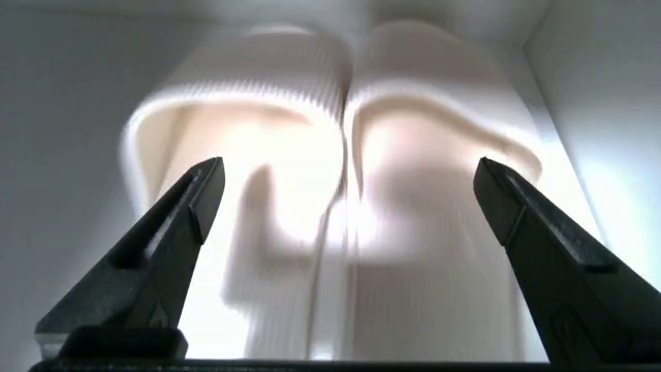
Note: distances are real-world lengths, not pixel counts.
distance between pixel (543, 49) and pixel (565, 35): 20 mm.
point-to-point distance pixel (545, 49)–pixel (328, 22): 154 mm.
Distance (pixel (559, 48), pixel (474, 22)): 58 mm.
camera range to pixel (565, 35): 216 mm.
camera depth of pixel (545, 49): 235 mm.
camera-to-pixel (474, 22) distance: 242 mm.
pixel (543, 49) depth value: 237 mm.
